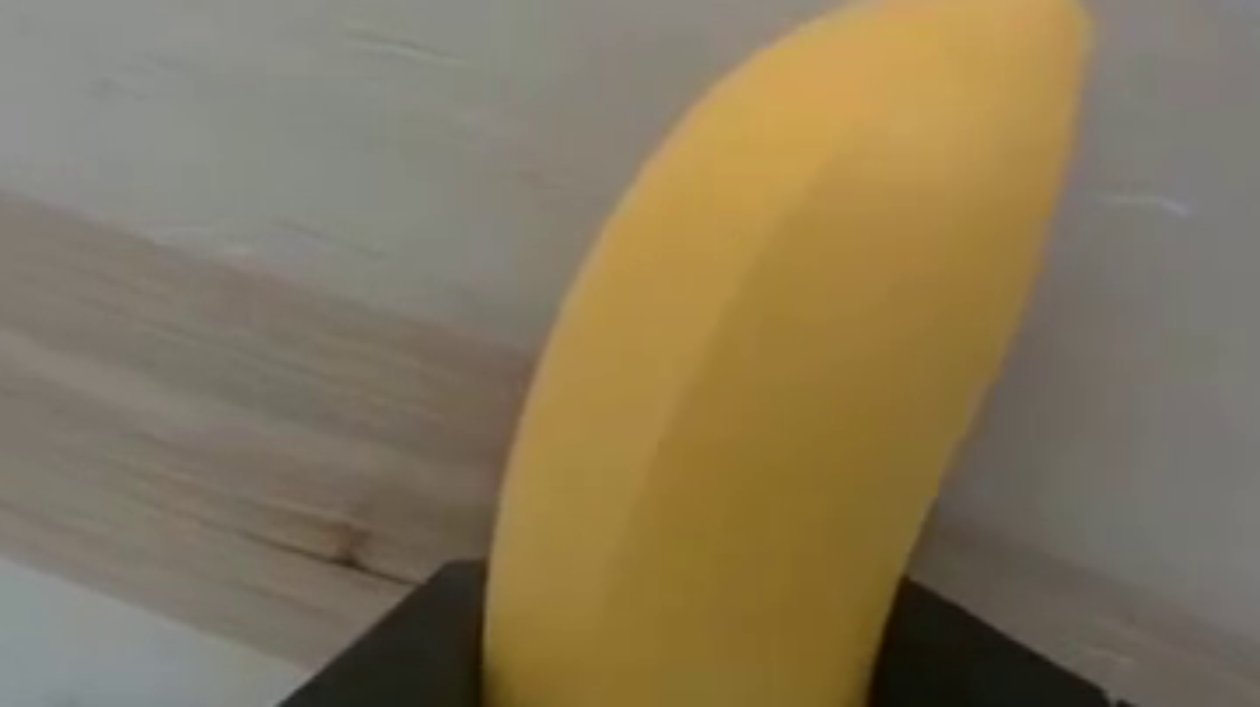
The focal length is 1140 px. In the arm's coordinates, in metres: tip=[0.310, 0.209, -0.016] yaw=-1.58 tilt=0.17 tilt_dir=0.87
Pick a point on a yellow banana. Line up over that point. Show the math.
Yellow banana: pixel (775, 474)
Spot straight below the gripper: (657, 597)
Error right in the image ≈ 0.009 m
Error up in the image ≈ 0.020 m
Image right, in the arm's axes = (cos(yaw), sin(yaw)) = (cos(-1.58), sin(-1.58)) = (-0.009, -1.000)
Image up, in the arm's axes = (-sin(yaw), cos(yaw)) = (1.000, -0.009)
Move = error right × image right + error up × image up = 0.009 × (-0.009, -1.000) + 0.020 × (1.000, -0.009) = (0.020, -0.009) m
Target = tip + move = (0.310, 0.209) + (0.020, -0.009) = (0.330, 0.200) m
Length of the move = √(0.020² + (-0.009)²) = 0.022 m
Already lined up (within 0.02 m)? 0.022 ≥ 0.02, so no
